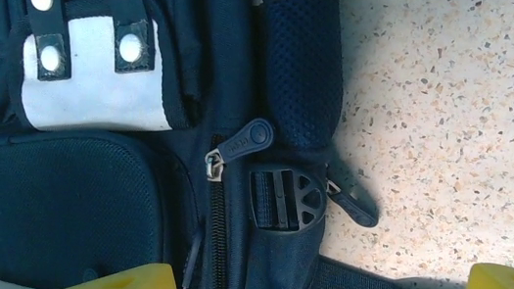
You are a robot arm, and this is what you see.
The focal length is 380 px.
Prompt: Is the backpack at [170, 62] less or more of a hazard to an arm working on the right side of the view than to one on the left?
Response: Less.

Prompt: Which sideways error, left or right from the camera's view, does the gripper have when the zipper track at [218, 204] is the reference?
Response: Right.

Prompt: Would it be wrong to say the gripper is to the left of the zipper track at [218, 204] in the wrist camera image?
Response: Yes.

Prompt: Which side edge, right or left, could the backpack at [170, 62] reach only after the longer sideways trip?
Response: Right.

